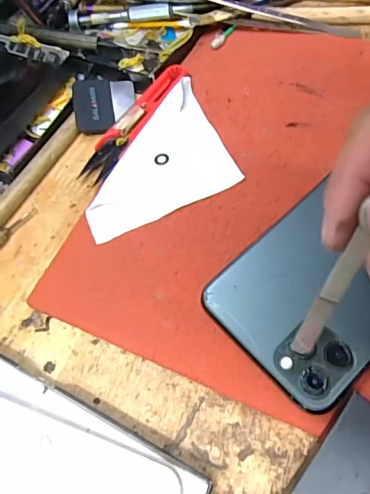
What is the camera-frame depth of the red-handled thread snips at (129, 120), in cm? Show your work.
Edges: (176, 65), (87, 177)
True size parallel to the image plane: about 9.2 cm
Size in pixels = sqrt((176 - 87)^2 + (177 - 65)^2) = 143 px
Focal length: about 460 px
Depth = focal length * true size / size in pixels = 460 * 9.2 / 143 = 29.6 cm
